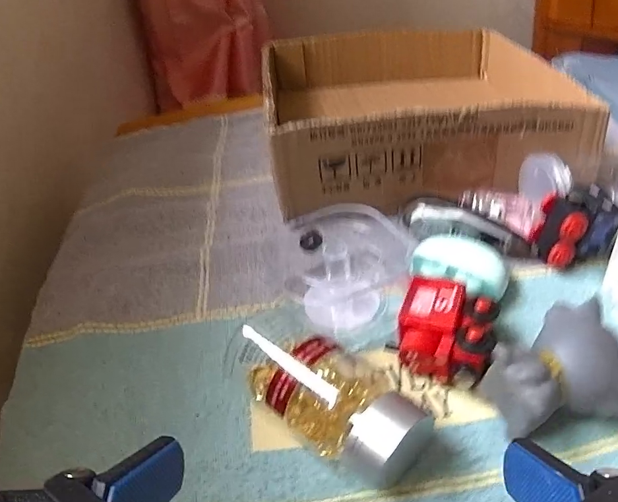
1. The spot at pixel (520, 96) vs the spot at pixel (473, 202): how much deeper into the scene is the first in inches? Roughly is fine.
by 6 in
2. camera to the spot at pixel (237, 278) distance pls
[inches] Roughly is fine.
12 in from the camera.
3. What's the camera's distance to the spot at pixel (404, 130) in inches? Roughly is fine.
Depth: 12 in.
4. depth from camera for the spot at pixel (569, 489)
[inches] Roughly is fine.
Close to 3 in.
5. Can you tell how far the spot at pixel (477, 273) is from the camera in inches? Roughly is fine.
Roughly 10 in.
